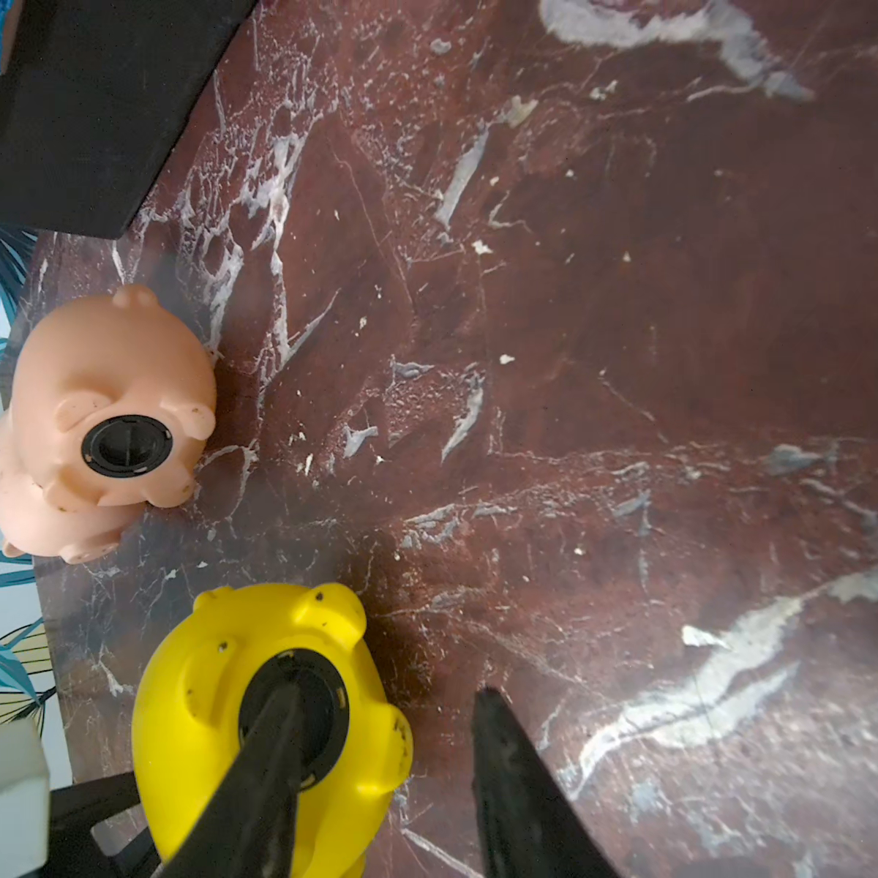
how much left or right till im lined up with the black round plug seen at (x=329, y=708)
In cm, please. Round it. 2 centimeters to the left
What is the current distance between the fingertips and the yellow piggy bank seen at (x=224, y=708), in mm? 101 millimeters
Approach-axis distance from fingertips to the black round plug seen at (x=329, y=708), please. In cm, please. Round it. 6 centimeters
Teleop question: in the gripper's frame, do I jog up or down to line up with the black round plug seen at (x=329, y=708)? down
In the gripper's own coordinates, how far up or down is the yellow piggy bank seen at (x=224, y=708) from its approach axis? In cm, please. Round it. 7 centimeters down
